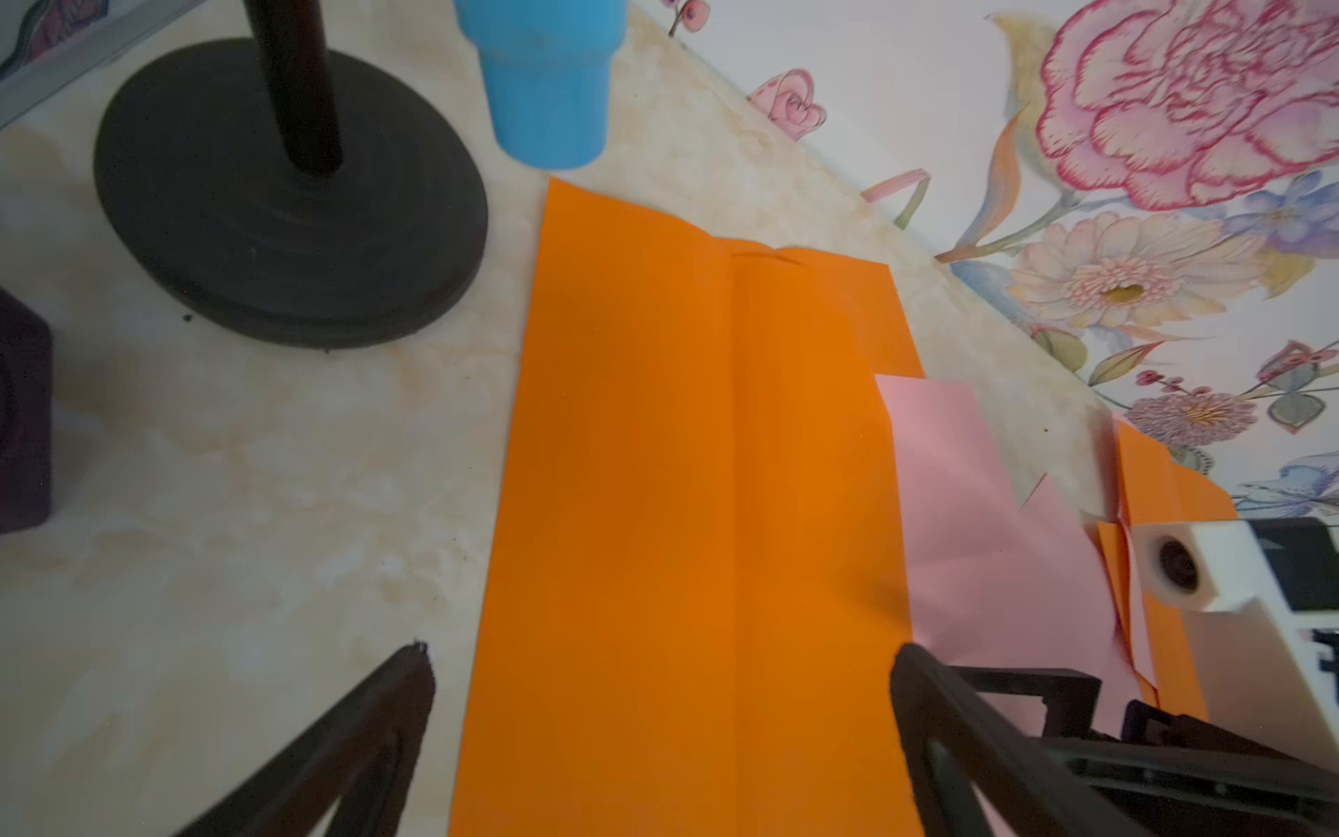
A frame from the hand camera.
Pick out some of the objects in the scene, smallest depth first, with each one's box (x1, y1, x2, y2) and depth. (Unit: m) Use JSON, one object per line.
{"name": "blue plastic cup", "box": [457, 0, 627, 169], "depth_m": 0.086}
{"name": "round black metal stand", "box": [94, 0, 487, 348], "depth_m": 0.153}
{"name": "orange paper sheet", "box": [451, 181, 923, 837], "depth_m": 0.184}
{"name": "pink paper sheet", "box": [877, 376, 1140, 734], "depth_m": 0.270}

